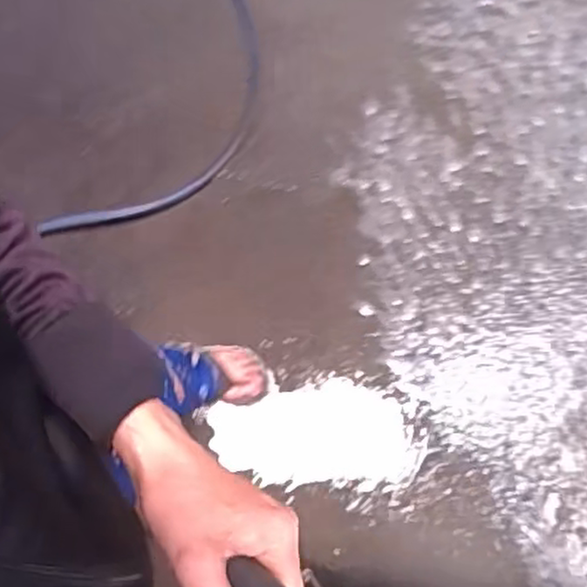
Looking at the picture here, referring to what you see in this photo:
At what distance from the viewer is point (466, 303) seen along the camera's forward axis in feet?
4.827

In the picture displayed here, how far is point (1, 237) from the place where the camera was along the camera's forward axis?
37.1cm

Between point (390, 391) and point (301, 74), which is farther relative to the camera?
point (301, 74)

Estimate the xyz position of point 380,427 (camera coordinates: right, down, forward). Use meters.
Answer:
(0.164, 0.263, 1.401)

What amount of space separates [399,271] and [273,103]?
47.6cm

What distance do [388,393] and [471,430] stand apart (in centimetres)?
16.6

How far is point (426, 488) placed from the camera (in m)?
1.360

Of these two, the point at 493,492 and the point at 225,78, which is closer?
the point at 493,492

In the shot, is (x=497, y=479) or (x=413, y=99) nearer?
(x=497, y=479)

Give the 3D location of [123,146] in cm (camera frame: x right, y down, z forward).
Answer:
(-37.7, -32.4, 149.0)

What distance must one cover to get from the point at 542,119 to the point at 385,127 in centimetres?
34.4

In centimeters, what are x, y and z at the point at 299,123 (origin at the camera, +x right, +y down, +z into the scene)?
(0.8, -38.3, 157.5)

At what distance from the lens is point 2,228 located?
373mm

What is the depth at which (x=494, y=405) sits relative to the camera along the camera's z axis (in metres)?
1.414

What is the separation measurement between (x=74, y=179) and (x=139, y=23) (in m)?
0.391

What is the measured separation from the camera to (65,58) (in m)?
1.561

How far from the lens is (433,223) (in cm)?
151.3

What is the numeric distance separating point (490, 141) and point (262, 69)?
20.69 inches

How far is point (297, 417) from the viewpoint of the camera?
1.379 meters

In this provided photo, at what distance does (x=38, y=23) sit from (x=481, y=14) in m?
1.025

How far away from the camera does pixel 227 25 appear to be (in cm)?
157.5
